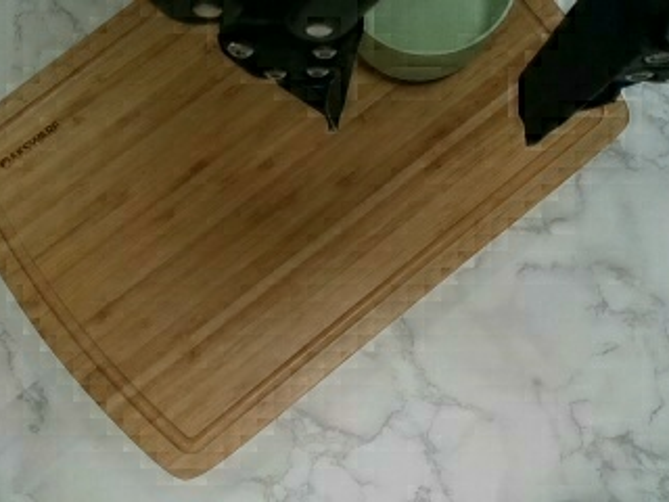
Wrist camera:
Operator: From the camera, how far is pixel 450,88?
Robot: About 44.9 centimetres
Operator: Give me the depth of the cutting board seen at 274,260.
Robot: About 43.3 centimetres
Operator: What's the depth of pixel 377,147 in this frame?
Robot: About 44.3 centimetres
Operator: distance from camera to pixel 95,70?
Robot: About 46.2 centimetres
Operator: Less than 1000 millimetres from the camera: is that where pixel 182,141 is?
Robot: Yes
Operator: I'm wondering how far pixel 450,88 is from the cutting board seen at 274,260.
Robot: About 17.0 centimetres
